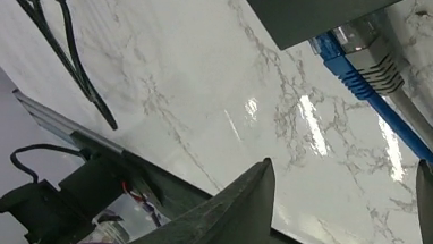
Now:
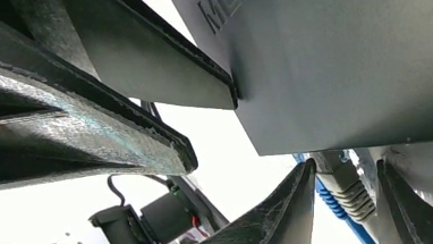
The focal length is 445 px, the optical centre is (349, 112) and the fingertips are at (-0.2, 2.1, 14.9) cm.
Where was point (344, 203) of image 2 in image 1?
[375, 78]
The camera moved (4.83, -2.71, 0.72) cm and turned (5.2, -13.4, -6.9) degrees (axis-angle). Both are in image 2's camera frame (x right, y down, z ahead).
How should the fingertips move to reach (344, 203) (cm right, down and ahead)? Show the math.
In image 1: (375, 78)
Lens distortion: small
With the camera's turn undone = (375, 78) rotated by (-5.2, 13.4, 6.9) degrees = (484, 128)
Disparity in x = 484 - 344 = 140 px
Pixels from centre = 484 - 349 = 135 px
Depth = (focal length · move right - pixels from centre · move ahead) / disparity = (445 · 4.83 - 135 · 0.72) / 140 = (2149.35 - 97.2) / 140 = 2052.15 / 140 = 14.7 cm
Right of the camera = (x - centre x) · depth / focal length = (344 - 349) · 14.7 / 445 = -0.2 cm
Down from the camera = (y - centre y) · depth / focal length = (203 - 112) · 14.7 / 445 = 3.0 cm
From the fingertips = (right, down, depth) - fingertips = (-0.2, 3.0, 14.7) - (-0.2, 2.1, 14.9) = (0.0, 0.9, -0.2) cm
Between the fingers? yes
